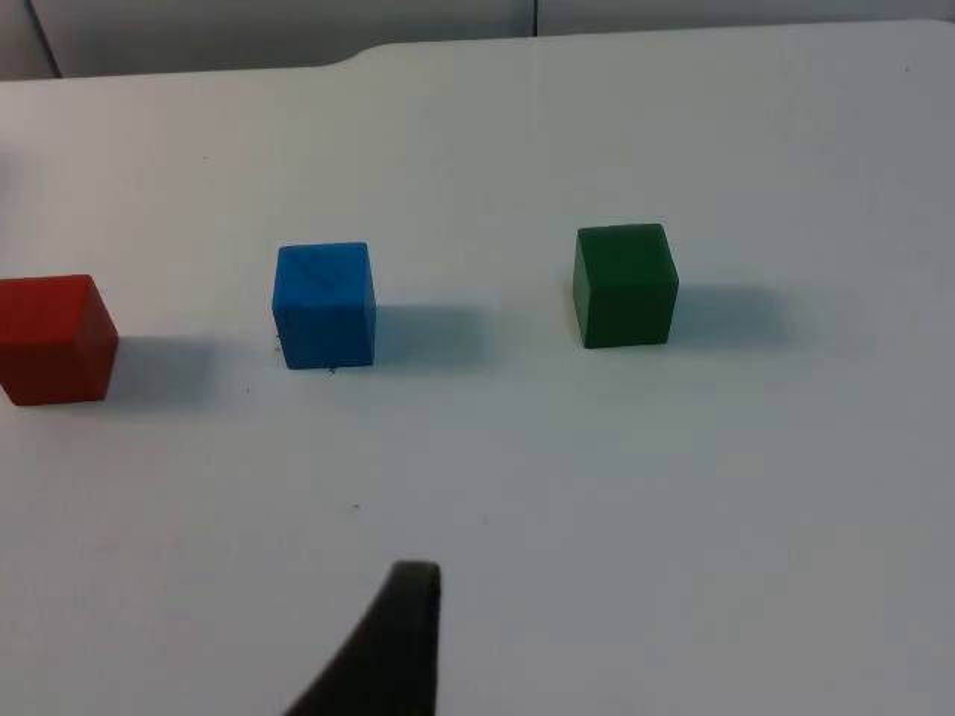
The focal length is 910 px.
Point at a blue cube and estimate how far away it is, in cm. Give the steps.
Pixel: (323, 299)
Endpoints: (321, 244), (327, 366)
Apparent size = √((327 − 321)² + (366 − 244)²) = 122 px
Actual size ≈ 6.8 cm
Distance from the camera = focal length × actual size / apparent size = 910 × 6.8 / 122 = 50.7 cm
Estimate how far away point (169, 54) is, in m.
0.778
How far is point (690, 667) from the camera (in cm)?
39.8
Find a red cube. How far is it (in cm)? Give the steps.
Pixel: (57, 331)
Endpoints: (58, 276), (58, 402)
Apparent size = 402 − 276 = 126 px
Actual size ≈ 6.8 cm
Distance from the camera = focal length × actual size / apparent size = 910 × 6.8 / 126 = 49.1 cm
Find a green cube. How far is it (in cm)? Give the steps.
Pixel: (624, 272)
Endpoints: (621, 225), (629, 344)
Apparent size = √((629 − 621)² + (344 − 225)²) = 119 px
Actual size ≈ 6.8 cm
Distance from the camera = focal length × actual size / apparent size = 910 × 6.8 / 119 = 52.0 cm
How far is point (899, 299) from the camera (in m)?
0.543
